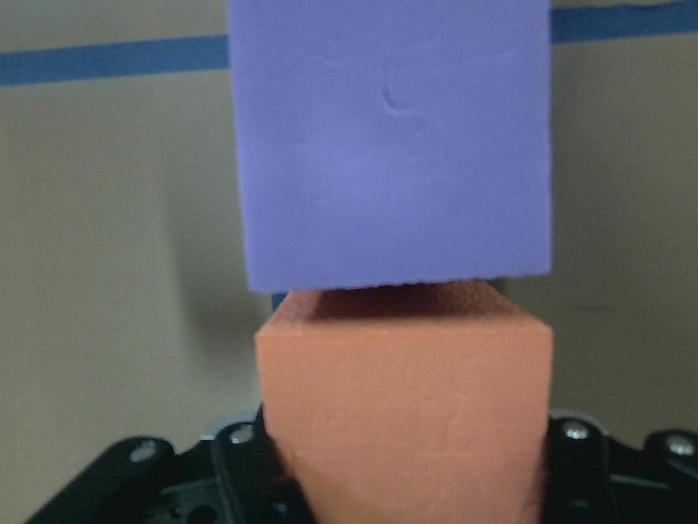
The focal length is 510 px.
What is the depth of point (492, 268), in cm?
9.6
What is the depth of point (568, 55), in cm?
15.4
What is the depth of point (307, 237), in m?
0.096
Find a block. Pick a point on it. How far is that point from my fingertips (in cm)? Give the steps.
Where the fingertips would meet: at (394, 384), depth ≈ 15.9 cm
Block: at (406, 393), depth ≈ 10.1 cm
Forward = object depth − fingertip depth = 10.1 − 15.9 = -5.8 cm
Right of the fingertips ≈ -0.2 cm
Down from the fingertips ≈ -1.2 cm
Total distance = √(forward² + right² + down²) = √((-5.8)² + (-0.2)² + (-1.2)²) = 5.9 cm
